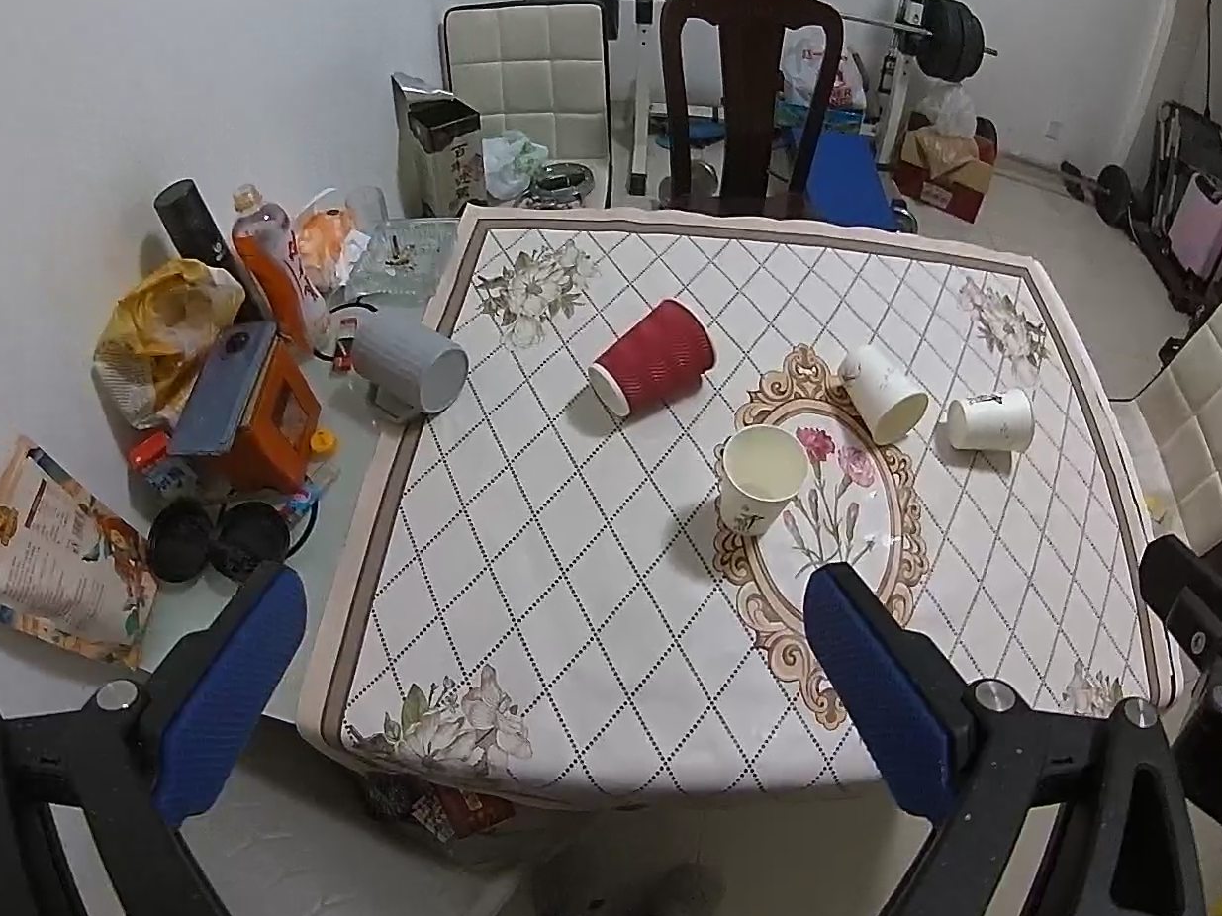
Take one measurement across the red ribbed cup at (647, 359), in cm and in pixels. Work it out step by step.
True span: about 8.6 cm
Edge pixels: (627, 331), (677, 399)
Span in the image = sqrt((677 - 627)^2 + (399 - 331)^2) = 84 px
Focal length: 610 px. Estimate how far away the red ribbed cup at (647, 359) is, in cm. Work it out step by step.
Distance from the camera = focal length * true span / span in the image = 610 * 8.6 / 84 = 62.5 cm
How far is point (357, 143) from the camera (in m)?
1.033
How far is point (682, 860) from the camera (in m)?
0.845
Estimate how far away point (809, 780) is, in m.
0.387
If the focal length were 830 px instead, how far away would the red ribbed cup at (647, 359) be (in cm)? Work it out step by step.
Distance from the camera = focal length * true span / span in the image = 830 * 8.6 / 84 = 85.0 cm
